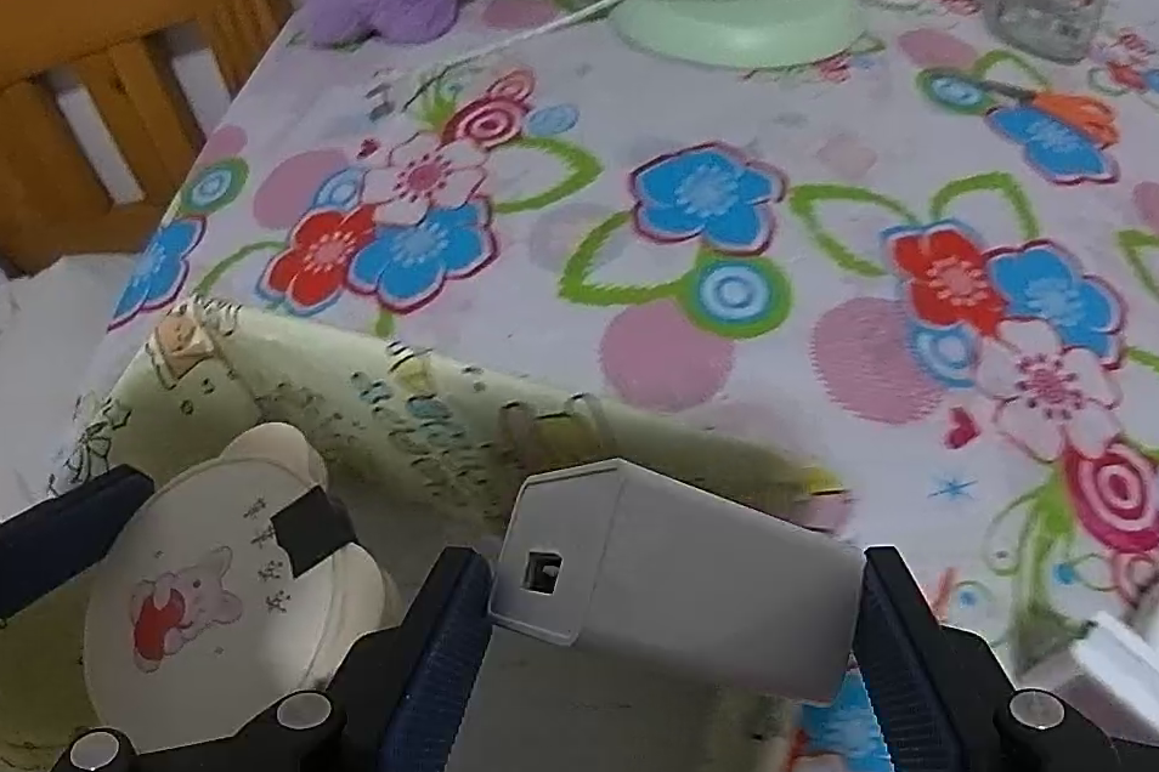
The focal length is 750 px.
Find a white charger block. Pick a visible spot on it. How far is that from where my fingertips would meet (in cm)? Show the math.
Where the fingertips would meet: at (675, 579), depth ≈ 12.9 cm
White charger block: at (617, 558), depth ≈ 9.5 cm
Ahead = object depth − fingertip depth = 9.5 − 12.9 = -3.4 cm
Right of the fingertips ≈ -0.8 cm
Down from the fingertips ≈ -1.3 cm
Distance = √(ahead² + right² + down²) = √((-3.4)² + (-0.8)² + (-1.3)²) = 3.7 cm
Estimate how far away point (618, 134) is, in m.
0.39
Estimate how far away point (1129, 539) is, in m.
0.25
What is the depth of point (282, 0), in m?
0.51
